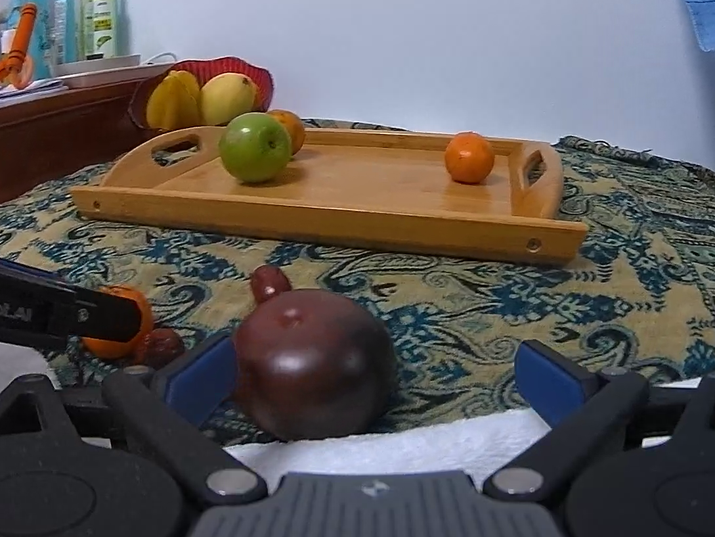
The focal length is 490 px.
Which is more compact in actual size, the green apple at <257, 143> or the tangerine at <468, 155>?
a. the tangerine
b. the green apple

a. the tangerine

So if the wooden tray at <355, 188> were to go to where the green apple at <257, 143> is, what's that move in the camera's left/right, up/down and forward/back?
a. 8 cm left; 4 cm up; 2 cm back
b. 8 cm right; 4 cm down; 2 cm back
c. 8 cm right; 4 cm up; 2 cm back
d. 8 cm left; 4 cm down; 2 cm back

a. 8 cm left; 4 cm up; 2 cm back

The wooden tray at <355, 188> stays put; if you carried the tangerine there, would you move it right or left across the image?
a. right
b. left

b. left

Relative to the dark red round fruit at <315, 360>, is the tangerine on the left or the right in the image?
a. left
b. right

b. right

